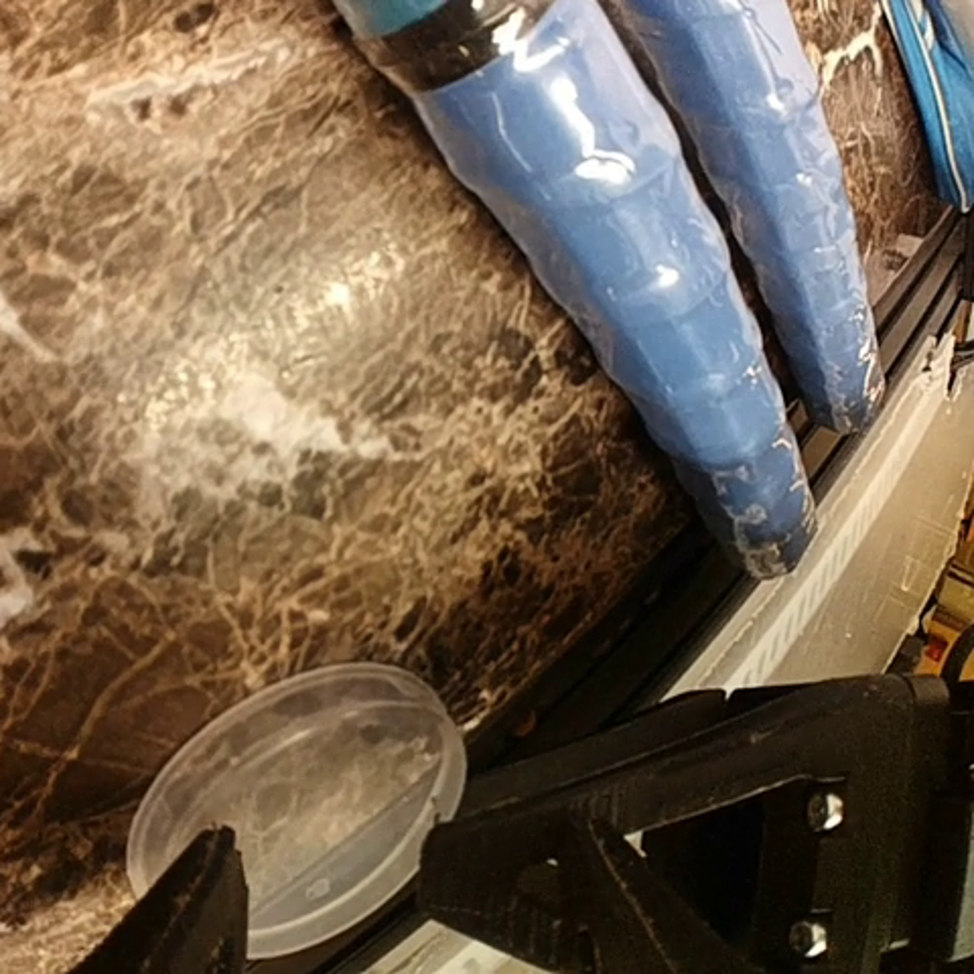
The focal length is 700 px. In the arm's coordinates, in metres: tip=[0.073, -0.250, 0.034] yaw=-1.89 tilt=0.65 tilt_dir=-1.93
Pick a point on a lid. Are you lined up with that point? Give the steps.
Lid: at (331, 772)
Going straight down, the gripper lands at: (315, 763)
Gap right in the image: about 0.003 m
Gap up in the image: about -0.004 m
Image right, in the arm's axes = (cos(yaw), sin(yaw)) = (cos(-1.89), sin(-1.89)) = (-0.314, -0.949)
Image up, in the arm's axes = (-sin(yaw), cos(yaw)) = (0.949, -0.314)
Move = gap right * image right + gap up * image up = 0.003 * (-0.314, -0.949) + (-0.004) * (0.949, -0.314) = (-0.005, -0.002) m
Goal = tip + move = (0.073, -0.250) + (-0.005, -0.002) = (0.068, -0.252) m
Distance to move = sqrt((-0.005)^2 + (-0.002)^2) = 0.005 m
Lined up (within 0.02 m)? 0.005 < 0.02, so yes
